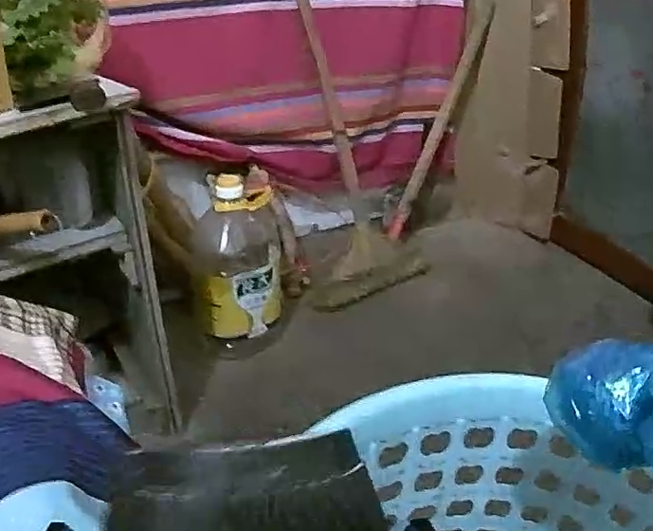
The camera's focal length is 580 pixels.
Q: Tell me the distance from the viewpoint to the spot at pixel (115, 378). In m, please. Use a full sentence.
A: Seen from the camera, the spot at pixel (115, 378) lies at a depth of 0.934 metres.
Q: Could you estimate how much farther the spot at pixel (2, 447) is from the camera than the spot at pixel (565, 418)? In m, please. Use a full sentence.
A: From the viewpoint, the spot at pixel (2, 447) is farther than the spot at pixel (565, 418) by approximately 0.054 metres.
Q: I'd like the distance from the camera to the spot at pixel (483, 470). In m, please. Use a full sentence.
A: In this image, the depth of the spot at pixel (483, 470) is roughly 0.278 metres.
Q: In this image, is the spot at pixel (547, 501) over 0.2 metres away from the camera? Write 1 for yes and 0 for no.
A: 1
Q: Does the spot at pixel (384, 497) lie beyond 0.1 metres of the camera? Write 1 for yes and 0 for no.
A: 1
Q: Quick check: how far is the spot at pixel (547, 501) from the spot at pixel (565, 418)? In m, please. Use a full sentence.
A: The 3D distance between the spot at pixel (547, 501) and the spot at pixel (565, 418) comes to 0.151 metres.
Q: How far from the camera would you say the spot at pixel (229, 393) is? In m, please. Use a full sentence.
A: Measured from the camera, the spot at pixel (229, 393) is 1.000 metres away.
